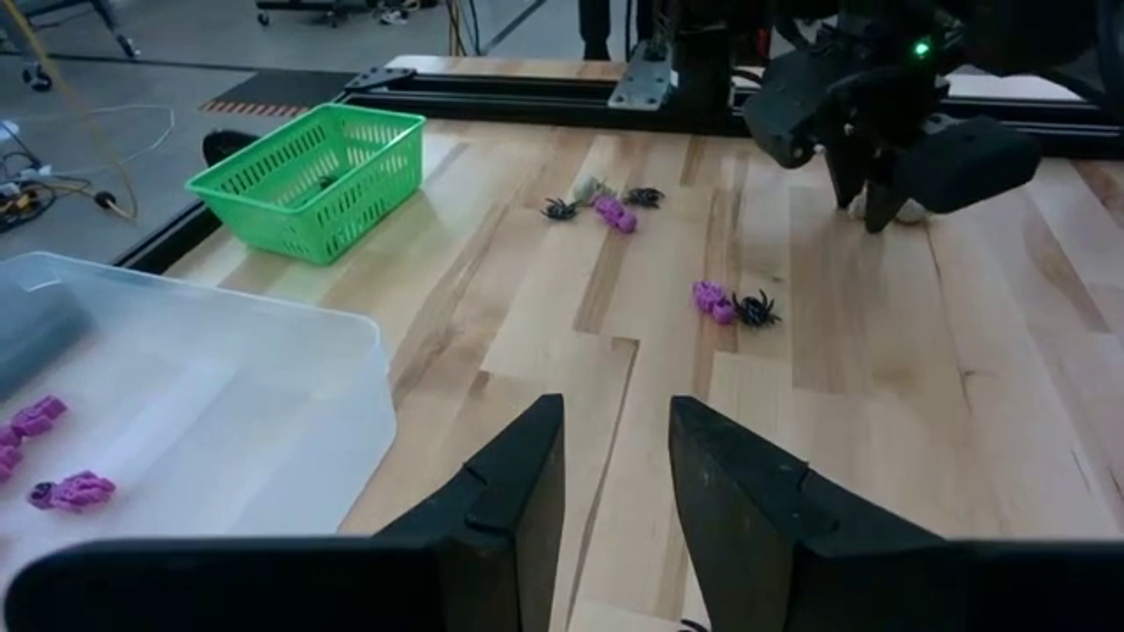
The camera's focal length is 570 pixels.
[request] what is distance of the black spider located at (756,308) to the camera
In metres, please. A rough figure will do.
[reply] around 0.35 m
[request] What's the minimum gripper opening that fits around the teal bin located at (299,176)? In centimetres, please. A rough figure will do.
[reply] around 16 cm
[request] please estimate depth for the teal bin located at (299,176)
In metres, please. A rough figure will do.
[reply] around 0.48 m
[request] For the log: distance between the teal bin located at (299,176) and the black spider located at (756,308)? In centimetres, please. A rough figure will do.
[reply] around 39 cm
